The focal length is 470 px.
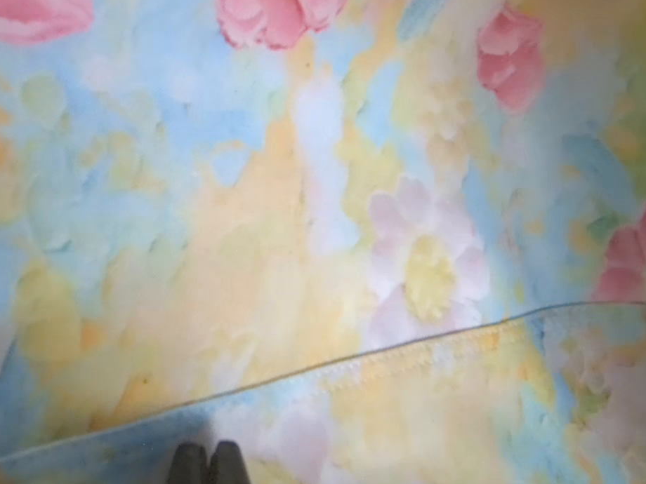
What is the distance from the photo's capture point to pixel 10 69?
70mm

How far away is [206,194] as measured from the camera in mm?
96

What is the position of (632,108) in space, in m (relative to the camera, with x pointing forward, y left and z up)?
(0.152, -0.081, 0.035)

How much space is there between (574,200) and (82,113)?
0.142 metres

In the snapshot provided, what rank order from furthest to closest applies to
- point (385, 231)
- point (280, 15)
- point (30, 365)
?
point (385, 231) → point (280, 15) → point (30, 365)

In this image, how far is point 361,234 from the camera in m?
0.124

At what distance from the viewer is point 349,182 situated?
122mm

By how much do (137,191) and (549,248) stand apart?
127mm

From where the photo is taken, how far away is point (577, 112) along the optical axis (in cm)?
15.7

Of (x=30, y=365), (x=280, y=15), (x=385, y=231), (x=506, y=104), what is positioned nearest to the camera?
(x=30, y=365)

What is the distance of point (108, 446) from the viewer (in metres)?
0.083

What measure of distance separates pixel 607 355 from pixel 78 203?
15.4 centimetres

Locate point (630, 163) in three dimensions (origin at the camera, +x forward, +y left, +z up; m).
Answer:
(0.155, -0.082, 0.022)

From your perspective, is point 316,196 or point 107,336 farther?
point 316,196

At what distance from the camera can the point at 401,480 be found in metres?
0.124

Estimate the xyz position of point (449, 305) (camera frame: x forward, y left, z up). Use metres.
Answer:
(0.142, -0.032, -0.015)

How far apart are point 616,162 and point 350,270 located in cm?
8.6

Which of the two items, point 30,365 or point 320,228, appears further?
point 320,228

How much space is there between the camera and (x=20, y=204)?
7.2 centimetres

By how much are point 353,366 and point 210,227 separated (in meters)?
0.049

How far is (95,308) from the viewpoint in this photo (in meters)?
0.081

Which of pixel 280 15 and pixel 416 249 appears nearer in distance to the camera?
pixel 280 15

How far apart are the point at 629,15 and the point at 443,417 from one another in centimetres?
11.4
